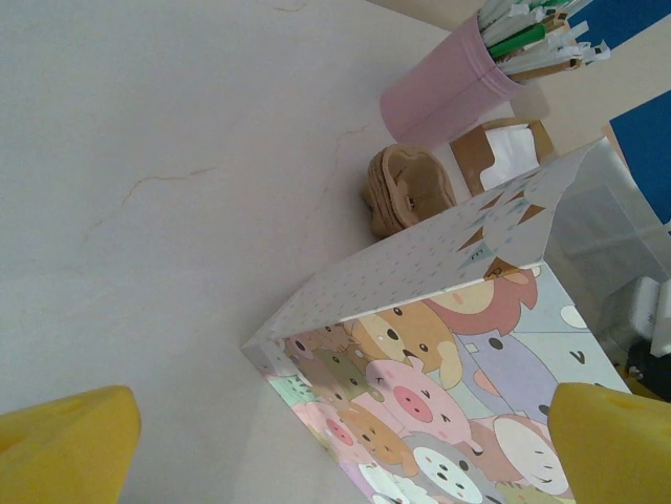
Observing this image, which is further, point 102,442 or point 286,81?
point 286,81

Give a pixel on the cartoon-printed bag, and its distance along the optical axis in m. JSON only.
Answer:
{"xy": [440, 399], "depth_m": 0.216}

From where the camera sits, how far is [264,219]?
15.40 inches

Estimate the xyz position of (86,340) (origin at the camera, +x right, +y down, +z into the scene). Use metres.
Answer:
(-0.170, 0.061, 0.279)

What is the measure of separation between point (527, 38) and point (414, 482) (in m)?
0.40

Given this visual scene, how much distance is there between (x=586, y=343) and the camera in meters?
0.15

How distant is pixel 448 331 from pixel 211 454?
21.6cm

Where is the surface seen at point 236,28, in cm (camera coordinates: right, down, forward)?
(-10.8, -24.1, 44.4)

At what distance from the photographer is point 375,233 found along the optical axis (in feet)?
1.52

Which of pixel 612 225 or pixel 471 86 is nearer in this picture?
pixel 612 225

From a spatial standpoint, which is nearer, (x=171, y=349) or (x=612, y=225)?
(x=612, y=225)

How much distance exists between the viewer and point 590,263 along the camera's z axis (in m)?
0.23

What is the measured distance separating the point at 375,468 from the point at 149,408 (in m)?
0.17

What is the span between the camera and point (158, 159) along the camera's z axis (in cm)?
34.8

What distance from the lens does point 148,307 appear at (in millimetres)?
308

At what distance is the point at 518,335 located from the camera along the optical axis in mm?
163

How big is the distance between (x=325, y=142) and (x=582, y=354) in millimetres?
373

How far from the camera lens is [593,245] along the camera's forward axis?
0.752 feet
